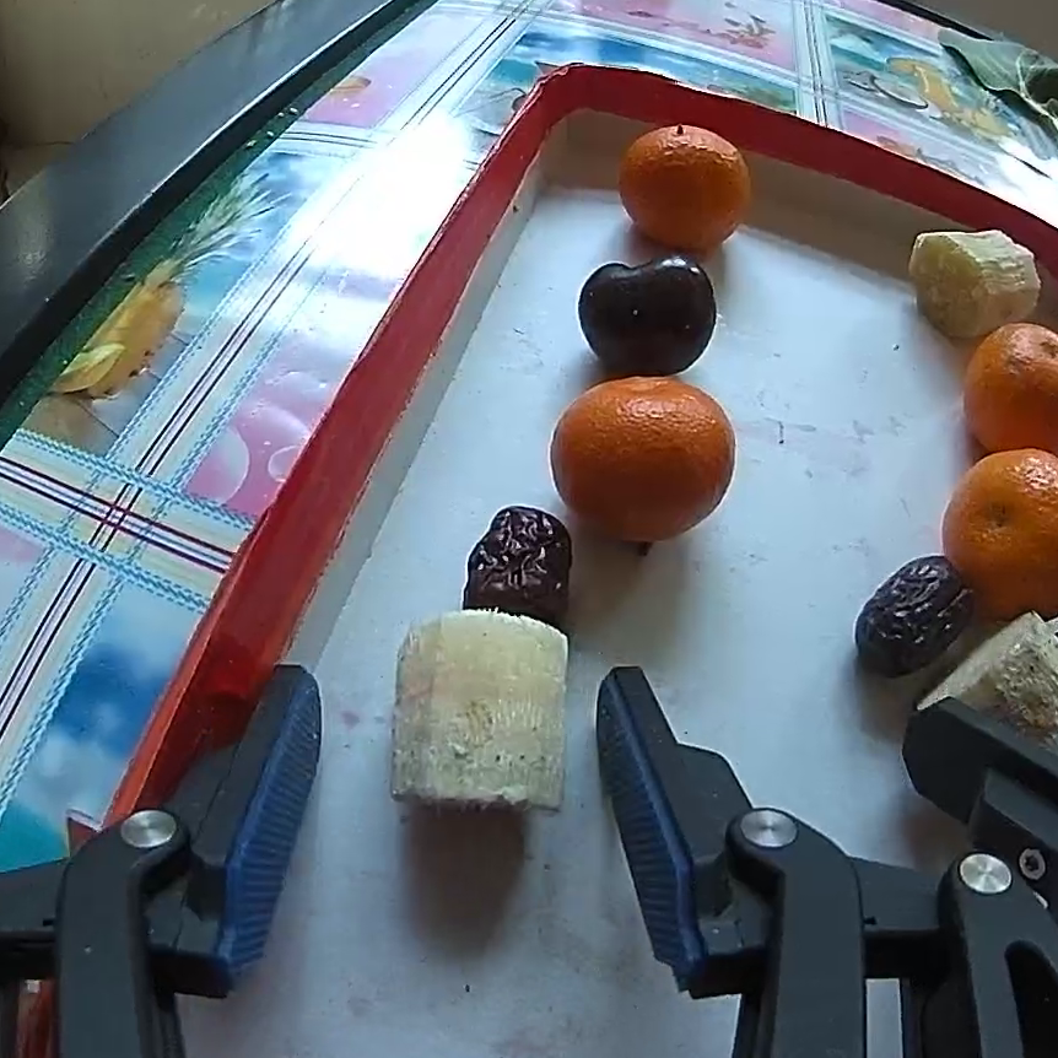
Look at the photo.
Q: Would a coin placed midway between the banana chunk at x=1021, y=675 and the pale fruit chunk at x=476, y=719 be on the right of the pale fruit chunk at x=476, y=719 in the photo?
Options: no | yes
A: yes
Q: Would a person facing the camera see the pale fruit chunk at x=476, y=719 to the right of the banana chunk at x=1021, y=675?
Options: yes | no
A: yes
